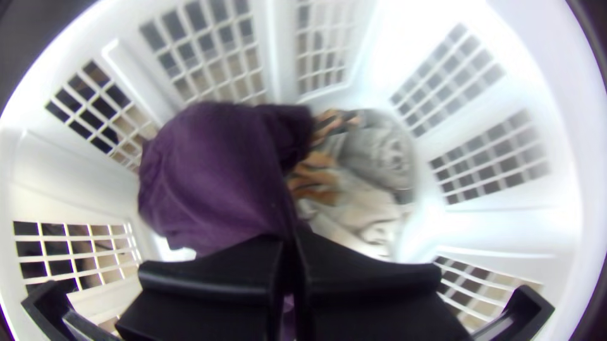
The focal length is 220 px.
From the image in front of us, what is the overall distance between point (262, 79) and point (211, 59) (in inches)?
2.95

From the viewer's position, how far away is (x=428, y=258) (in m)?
0.254

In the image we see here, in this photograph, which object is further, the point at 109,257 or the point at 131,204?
the point at 131,204

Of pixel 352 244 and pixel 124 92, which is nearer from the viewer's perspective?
pixel 124 92

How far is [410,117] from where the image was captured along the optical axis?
28.7cm

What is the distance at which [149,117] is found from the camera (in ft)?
0.658

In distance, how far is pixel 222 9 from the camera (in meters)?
0.144

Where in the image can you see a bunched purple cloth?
(215, 171)

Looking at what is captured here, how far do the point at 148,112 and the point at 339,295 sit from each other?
0.243 m

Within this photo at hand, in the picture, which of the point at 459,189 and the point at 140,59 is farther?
the point at 459,189

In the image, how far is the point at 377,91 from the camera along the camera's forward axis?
0.313 meters

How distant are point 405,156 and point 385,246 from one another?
11.6 cm

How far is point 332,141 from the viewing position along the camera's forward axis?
25.1cm

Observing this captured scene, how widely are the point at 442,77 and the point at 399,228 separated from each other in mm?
199

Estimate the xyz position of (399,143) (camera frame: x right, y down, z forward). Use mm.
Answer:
(144, -41, 253)

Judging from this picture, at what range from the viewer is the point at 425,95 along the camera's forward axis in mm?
243

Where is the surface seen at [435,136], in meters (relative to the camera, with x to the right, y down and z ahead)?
(0.211, -0.054, 0.257)

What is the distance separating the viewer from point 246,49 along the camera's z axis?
19.9 centimetres
